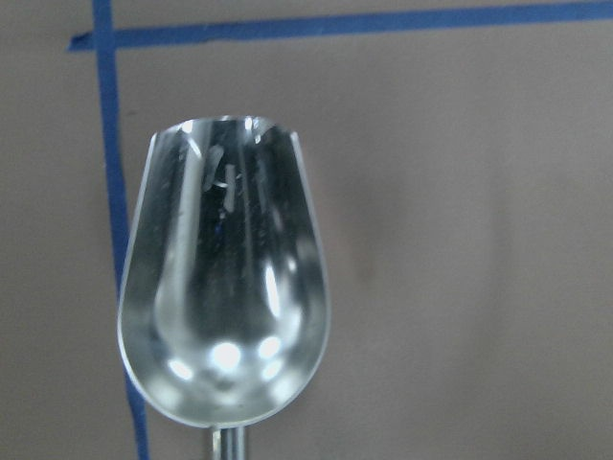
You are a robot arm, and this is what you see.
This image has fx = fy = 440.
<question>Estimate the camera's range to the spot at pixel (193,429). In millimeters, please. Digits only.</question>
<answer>252</answer>
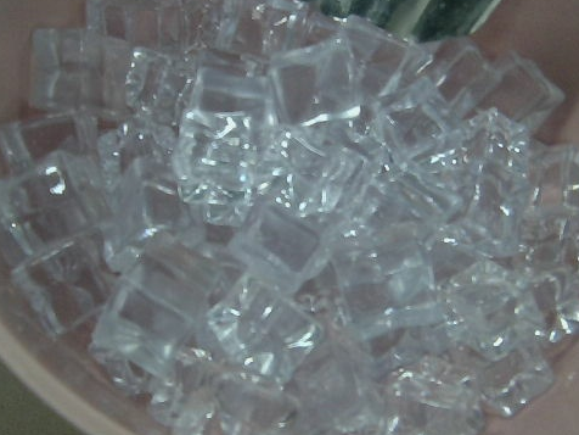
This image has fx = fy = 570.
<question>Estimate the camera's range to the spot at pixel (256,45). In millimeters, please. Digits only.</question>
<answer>197</answer>
